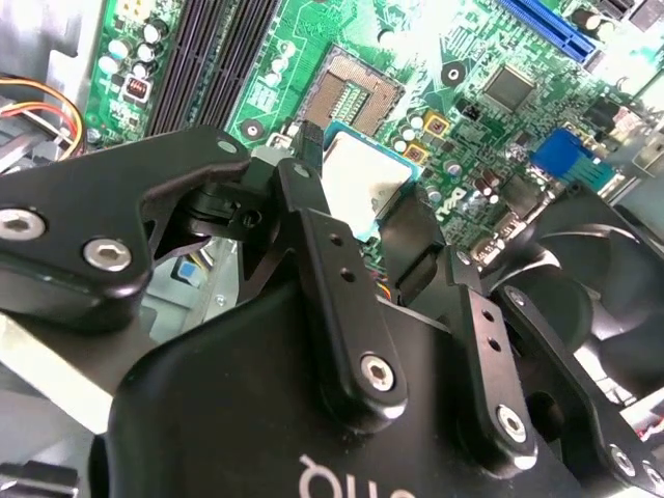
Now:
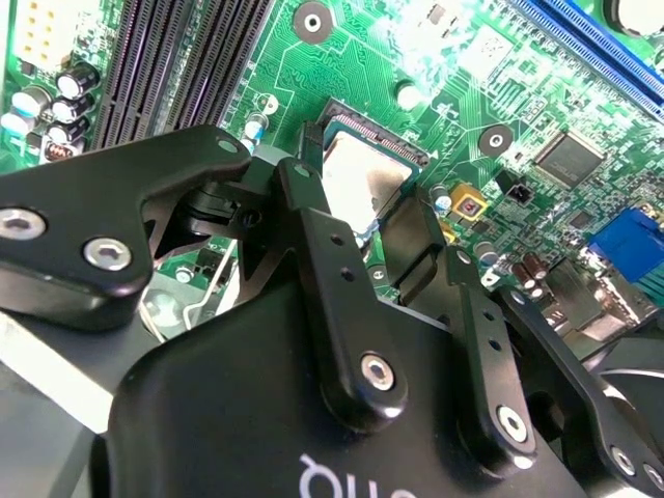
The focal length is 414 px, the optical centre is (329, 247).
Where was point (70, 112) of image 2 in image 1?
[150, 53]
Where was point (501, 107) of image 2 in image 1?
[455, 47]
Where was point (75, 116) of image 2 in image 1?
[153, 56]
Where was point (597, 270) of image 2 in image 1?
[541, 184]
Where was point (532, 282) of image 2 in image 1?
[489, 190]
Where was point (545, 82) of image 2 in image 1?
[485, 28]
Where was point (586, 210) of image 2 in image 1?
[527, 130]
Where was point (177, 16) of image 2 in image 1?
out of view
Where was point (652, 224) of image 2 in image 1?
[578, 142]
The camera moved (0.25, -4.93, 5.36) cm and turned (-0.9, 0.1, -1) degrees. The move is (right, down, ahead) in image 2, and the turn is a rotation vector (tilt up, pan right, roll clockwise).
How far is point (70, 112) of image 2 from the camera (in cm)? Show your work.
Match in image 1: (150, 53)
Lens distortion: small
Corrected for the turn = (150, 53) rotated by (0.9, -0.1, 1) degrees = (151, 42)
Parallax in x = 151 - 70 = 81 px
Pixels from centre = 151 - 329 = -178 px
Depth = (focal length * move right - pixels from centre * move ahead) / parallax = (414 * 0.25 - (-178) * 5.36) / 81 = (103.5 - (-954.08)) / 81 = 1057.58 / 81 = 13.1 cm
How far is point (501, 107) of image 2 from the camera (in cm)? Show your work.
Match in image 1: (455, 47)
Lens distortion: small
Corrected for the turn = (455, 47) rotated by (0.9, -0.1, 1) degrees = (459, 41)
Parallax in y = 41 - 107 = -66 px
Pixels from centre = 41 - 247 = -206 px
Depth = (focal length * move down - pixels from centre * move ahead) / parallax = (414 * (-4.93) - (-206) * 5.36) / (-66) = (-2041.02 - (-1104.16)) / (-66) = -936.86 / (-66) = 14.2 cm
